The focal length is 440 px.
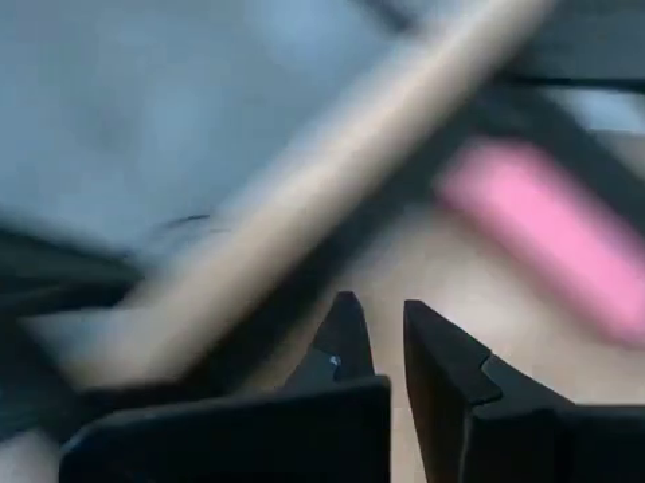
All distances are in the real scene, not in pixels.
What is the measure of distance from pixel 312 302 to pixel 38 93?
0.121 meters

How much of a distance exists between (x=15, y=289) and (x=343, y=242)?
0.096 meters

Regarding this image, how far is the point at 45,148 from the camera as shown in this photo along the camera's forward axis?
0.158 metres

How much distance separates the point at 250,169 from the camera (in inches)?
5.93

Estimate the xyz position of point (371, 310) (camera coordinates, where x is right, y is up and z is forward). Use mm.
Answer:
(16, -22, 139)

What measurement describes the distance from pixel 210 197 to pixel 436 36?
91mm

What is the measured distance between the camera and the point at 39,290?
137 millimetres

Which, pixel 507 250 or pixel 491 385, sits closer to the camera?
pixel 491 385

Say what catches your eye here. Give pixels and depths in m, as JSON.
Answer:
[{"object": "blurred pink block", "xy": [569, 242], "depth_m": 0.128}]

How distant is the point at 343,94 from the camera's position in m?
0.152

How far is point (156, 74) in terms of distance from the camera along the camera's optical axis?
0.521ft

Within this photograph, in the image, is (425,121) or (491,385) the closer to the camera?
(491,385)

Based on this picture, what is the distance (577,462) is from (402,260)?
10.8cm

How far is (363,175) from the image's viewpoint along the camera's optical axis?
13.6 centimetres

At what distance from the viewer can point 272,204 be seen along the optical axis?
0.457 ft

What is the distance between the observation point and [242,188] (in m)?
0.150

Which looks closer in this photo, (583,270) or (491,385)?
(491,385)

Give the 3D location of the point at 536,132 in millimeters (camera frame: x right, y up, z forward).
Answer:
(68, 35, 132)
